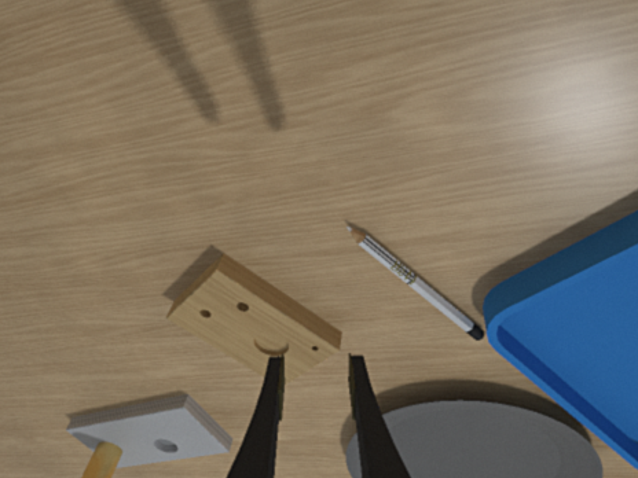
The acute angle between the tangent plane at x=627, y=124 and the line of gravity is 90°.
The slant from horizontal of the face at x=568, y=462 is 21°.
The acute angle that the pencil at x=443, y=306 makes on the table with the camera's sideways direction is 42°.
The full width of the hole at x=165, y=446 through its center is 1.9 cm.
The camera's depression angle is 49°.
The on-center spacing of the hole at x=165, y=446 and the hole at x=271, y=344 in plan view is 16.8 cm.
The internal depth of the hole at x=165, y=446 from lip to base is 0.5 cm.
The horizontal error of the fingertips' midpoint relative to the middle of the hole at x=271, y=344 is 10.3 cm.
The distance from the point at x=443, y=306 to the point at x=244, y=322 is 11.0 cm.
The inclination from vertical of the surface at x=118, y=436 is 90°.
